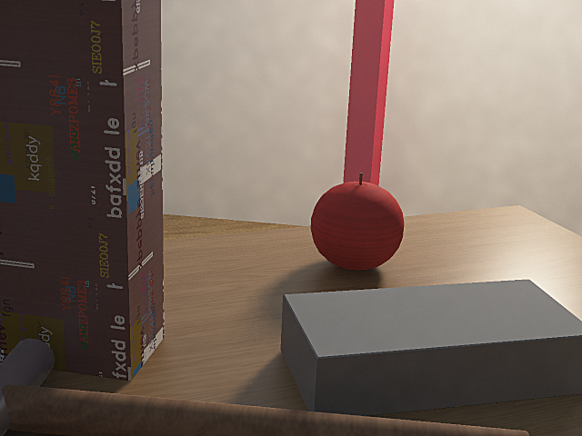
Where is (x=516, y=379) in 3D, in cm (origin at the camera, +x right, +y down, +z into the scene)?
(13.9, 10.0, 50.1)

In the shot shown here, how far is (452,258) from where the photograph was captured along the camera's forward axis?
2.391 ft

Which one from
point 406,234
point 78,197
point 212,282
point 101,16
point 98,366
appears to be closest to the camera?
point 101,16

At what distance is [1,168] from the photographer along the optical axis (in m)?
0.479

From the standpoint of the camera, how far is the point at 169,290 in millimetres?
639

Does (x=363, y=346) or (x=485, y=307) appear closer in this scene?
(x=363, y=346)

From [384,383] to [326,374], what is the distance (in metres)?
0.037

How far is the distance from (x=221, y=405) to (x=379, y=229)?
25.7 cm

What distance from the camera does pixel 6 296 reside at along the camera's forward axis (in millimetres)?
507

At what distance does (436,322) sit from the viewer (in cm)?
51.1

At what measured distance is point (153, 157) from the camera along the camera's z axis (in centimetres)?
50.5

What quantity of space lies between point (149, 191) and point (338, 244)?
0.204 m

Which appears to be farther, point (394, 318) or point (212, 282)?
point (212, 282)

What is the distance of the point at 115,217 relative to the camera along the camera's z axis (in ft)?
1.555

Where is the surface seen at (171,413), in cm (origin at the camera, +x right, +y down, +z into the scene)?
(-6.4, 10.6, 43.7)

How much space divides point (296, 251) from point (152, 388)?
255mm

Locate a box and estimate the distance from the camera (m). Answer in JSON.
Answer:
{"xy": [430, 347], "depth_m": 0.479}

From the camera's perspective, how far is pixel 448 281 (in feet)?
2.232
